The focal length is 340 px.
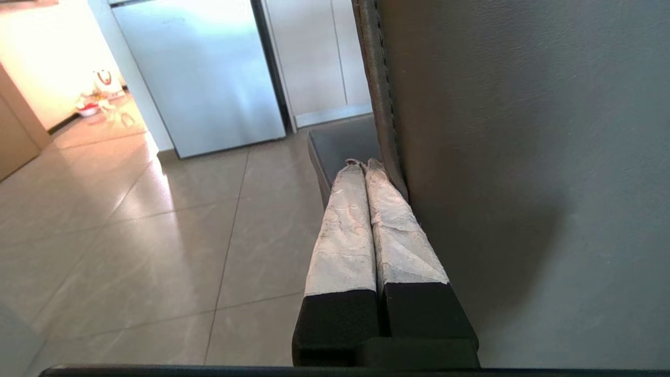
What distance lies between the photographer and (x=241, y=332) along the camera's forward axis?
0.945m

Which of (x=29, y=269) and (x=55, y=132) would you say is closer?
(x=29, y=269)

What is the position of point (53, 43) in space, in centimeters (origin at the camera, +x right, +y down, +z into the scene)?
(-267.1, -141.4, 319.7)

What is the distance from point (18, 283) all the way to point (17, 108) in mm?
1807

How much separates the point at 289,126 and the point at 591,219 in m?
1.990

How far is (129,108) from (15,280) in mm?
2344

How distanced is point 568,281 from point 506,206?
0.065 m

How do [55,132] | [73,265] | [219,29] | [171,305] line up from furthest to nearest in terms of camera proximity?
[55,132] > [219,29] > [73,265] > [171,305]

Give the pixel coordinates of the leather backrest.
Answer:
(524, 156)

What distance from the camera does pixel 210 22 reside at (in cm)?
163.4

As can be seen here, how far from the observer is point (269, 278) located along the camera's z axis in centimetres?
109.7

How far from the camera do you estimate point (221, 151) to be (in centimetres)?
201.8

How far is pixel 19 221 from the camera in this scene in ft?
5.523

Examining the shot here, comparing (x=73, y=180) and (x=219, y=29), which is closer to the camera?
(x=219, y=29)

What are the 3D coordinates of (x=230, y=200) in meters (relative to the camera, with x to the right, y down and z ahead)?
(-0.474, 0.033, 1.533)

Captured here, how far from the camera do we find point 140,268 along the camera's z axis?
1234 mm

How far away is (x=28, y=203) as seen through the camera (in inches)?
72.48

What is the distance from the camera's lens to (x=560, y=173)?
0.492ft
